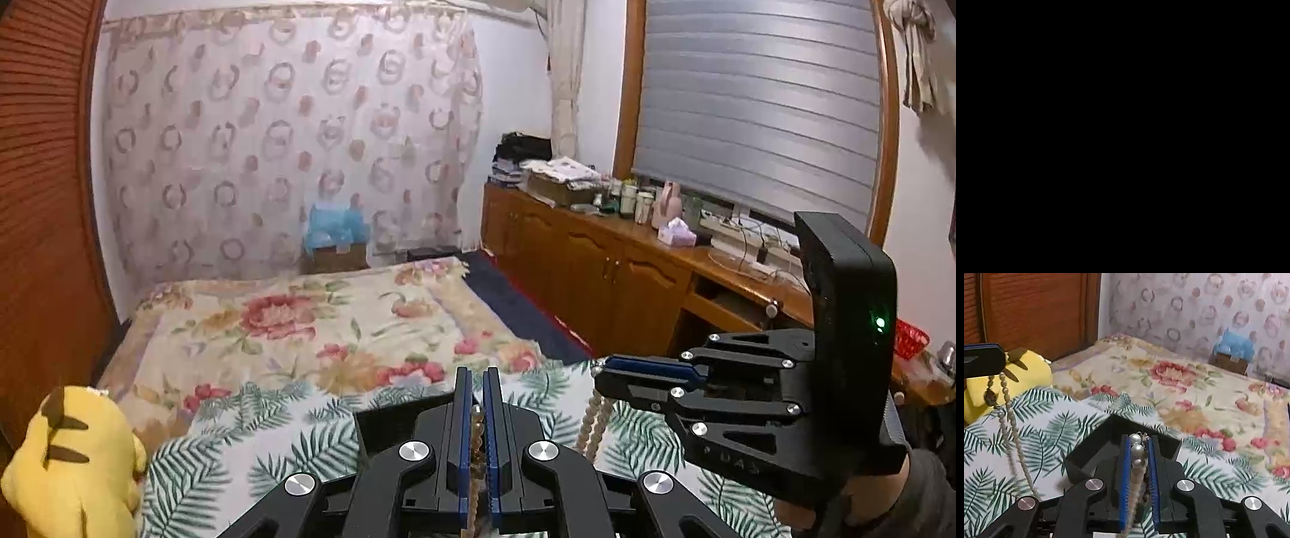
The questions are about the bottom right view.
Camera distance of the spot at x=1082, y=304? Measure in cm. The depth is 130.4 cm.
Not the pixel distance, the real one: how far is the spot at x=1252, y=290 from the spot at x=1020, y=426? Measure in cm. It's about 203.6 cm.
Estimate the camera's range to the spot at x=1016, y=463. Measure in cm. Approximately 33.6 cm.
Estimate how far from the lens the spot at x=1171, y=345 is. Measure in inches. It's about 85.1 in away.
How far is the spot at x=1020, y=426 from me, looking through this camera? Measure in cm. 40.9 cm or so.
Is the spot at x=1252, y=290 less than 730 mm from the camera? No.
